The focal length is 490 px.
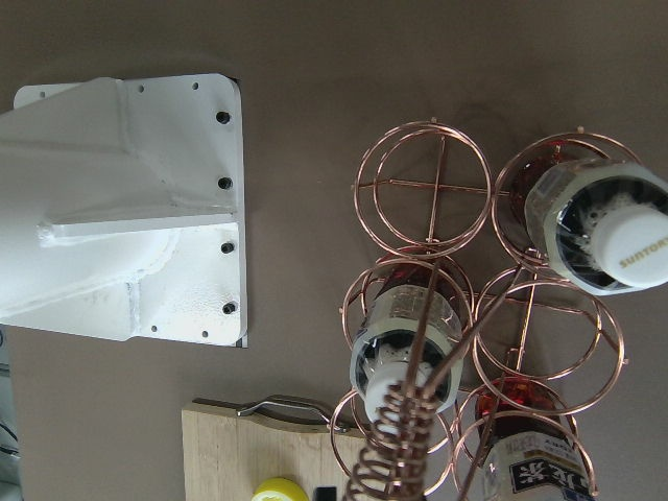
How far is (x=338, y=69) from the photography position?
1.387ft

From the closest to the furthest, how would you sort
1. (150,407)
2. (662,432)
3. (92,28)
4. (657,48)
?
(657,48)
(662,432)
(92,28)
(150,407)

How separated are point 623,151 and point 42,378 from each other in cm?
64.9

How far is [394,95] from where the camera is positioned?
1.357 ft

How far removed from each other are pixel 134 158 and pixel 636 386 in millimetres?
487

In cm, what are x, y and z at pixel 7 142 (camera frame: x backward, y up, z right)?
(-36.9, 8.5, -25.0)

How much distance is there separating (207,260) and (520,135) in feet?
1.005

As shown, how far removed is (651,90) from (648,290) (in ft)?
0.505

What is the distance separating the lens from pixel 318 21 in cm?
42.1

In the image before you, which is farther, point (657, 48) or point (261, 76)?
point (261, 76)

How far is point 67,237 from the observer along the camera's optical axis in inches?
13.47

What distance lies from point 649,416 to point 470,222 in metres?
0.217

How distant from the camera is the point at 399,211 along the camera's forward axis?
428mm

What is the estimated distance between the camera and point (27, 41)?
20.05 inches

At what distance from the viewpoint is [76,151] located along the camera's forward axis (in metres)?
0.408

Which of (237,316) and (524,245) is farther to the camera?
(237,316)

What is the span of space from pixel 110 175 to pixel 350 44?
235mm

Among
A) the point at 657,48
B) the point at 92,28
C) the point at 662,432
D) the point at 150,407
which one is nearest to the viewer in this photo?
the point at 657,48

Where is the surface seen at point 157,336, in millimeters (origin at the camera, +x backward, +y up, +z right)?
(-511, -88, -187)

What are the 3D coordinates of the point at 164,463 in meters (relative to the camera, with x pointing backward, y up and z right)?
(-0.549, -0.239, -0.193)

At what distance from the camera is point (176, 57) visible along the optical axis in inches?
18.25

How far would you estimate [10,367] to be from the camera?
594 mm
